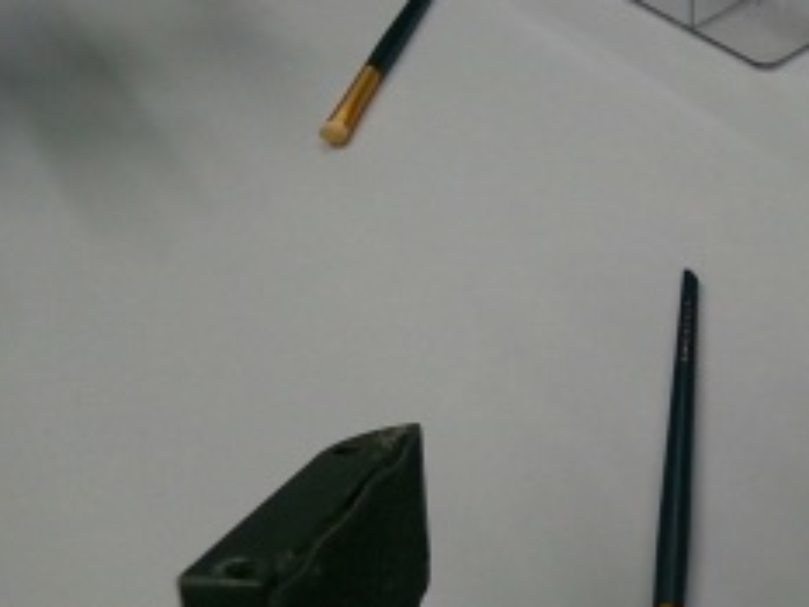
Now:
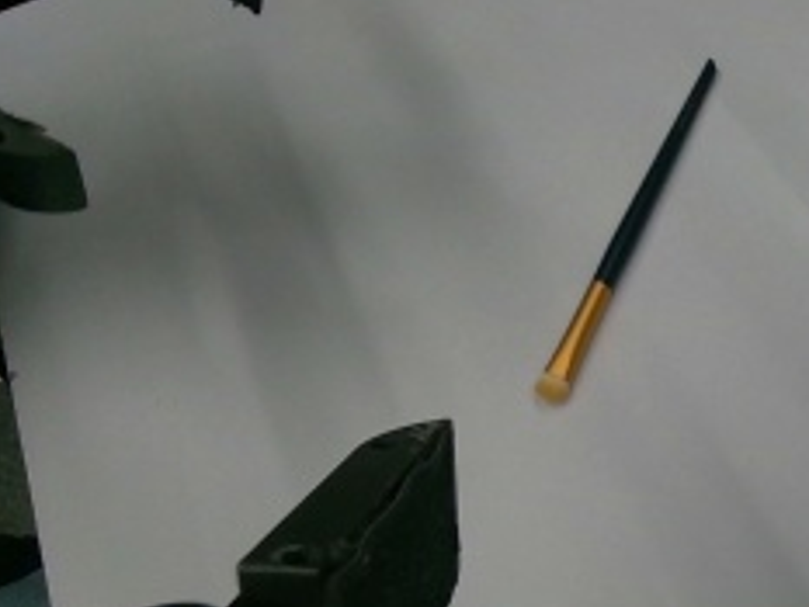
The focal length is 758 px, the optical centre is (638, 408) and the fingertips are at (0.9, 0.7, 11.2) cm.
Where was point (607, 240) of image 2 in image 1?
[379, 37]
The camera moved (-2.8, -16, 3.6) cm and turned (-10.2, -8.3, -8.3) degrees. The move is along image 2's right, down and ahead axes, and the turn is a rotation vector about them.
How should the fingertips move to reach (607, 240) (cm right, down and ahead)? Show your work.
In image 1: (379, 37)
Lens distortion: small
Without the rotation = (379, 37) rotated by (10.2, 8.3, 8.3) degrees = (544, -160)
Parallax in y = -160 − 240 = -400 px
Pixels from centre = -160 − 408 = -568 px
Depth = (focal length × move down − pixels from centre × move ahead) / parallax = (758 × (-16) − (-568) × 3.6) / (-400) = (-12128 − (-2044.8)) / (-400) = -10083.2 / (-400) = 25.2 cm
Right of the camera = (x − centre x) × depth / focal length = (607 − 638) × 25.2 / 758 = -1.0 cm
Down from the camera = (y − centre y) × depth / focal length = (240 − 408) × 25.2 / 758 = -5.6 cm
From the fingertips = (right, down, depth) − fingertips = (-1.0, -5.6, 25.2) − (0.9, 0.7, 11.2) = (-1.9, -6.3, 14.0) cm
Between the fingers? no
